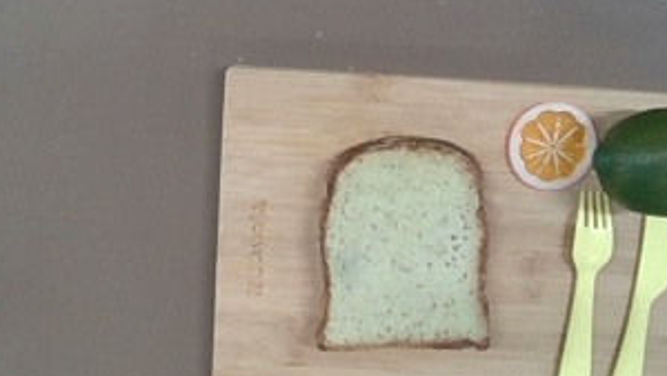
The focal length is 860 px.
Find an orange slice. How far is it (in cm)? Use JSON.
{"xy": [552, 136], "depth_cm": 55.6}
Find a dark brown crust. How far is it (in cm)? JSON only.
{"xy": [414, 143], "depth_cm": 54.9}
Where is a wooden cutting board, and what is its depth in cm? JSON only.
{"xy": [290, 121], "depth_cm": 56.6}
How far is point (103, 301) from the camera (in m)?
0.61
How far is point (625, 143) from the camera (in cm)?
51.6
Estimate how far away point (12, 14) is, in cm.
57.2
